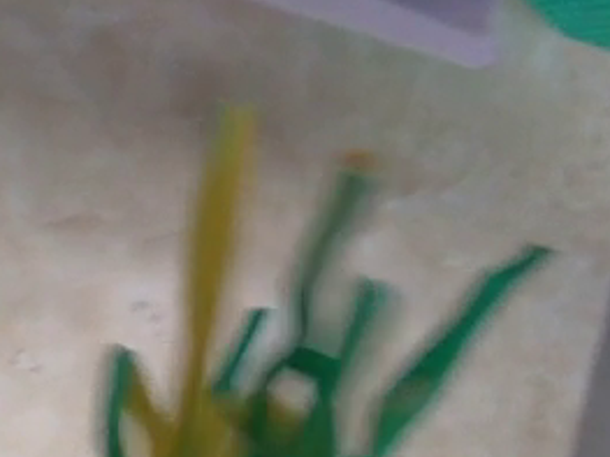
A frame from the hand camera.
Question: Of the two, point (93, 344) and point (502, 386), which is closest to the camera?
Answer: point (93, 344)

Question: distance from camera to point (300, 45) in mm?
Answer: 359

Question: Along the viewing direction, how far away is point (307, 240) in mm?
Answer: 385

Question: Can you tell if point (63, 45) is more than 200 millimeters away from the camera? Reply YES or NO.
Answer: YES.

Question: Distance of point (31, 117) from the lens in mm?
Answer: 267

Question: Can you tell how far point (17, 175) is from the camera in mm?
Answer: 267

